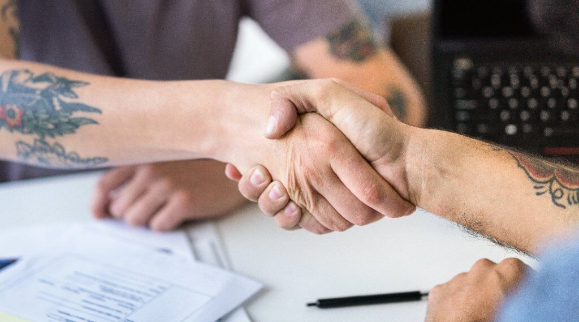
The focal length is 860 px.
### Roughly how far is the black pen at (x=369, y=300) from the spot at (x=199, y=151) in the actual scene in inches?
9.8 inches.

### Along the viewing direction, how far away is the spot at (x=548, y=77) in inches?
42.7 inches.

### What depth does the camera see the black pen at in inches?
33.5 inches.

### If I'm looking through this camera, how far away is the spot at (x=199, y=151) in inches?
37.2 inches.

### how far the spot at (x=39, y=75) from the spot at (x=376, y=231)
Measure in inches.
16.5 inches.

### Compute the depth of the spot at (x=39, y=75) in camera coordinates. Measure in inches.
38.2 inches.

